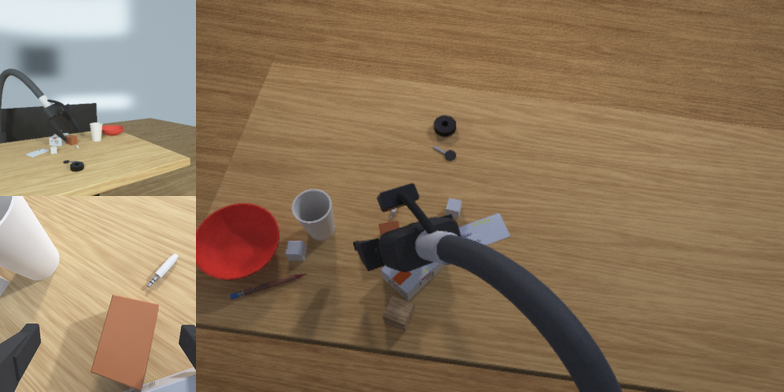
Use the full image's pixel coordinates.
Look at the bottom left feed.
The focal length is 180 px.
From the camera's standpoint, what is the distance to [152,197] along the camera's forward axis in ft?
0.678

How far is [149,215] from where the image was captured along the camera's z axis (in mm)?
200

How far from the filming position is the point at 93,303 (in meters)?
0.186

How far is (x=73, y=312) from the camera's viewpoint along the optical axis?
0.189m

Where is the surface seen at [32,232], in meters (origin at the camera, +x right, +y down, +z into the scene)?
(-0.055, -0.053, 0.156)

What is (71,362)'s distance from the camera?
0.572 ft

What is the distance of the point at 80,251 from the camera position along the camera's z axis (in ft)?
0.689

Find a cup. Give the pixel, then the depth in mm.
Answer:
(8, 238), 137 mm

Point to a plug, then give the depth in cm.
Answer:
(163, 269), 17.0 cm

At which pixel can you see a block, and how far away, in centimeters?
(126, 341), 13.0 centimeters

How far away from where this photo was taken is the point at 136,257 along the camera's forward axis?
0.621 feet

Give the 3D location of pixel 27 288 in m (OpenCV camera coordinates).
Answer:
(-0.080, -0.007, 0.214)

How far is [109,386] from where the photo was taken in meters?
0.159
